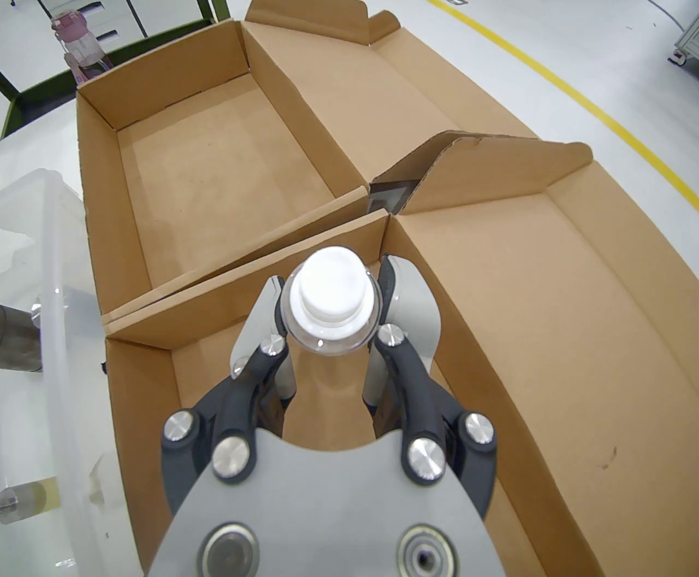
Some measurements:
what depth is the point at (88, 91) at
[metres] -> Roughly 0.283 m
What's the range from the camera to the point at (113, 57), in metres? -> Roughly 0.703 m
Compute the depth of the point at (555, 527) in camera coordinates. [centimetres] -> Roughly 13.0 cm
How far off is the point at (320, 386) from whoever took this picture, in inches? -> Roughly 8.1 in
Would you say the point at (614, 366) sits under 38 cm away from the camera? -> Yes
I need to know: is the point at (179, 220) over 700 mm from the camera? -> No
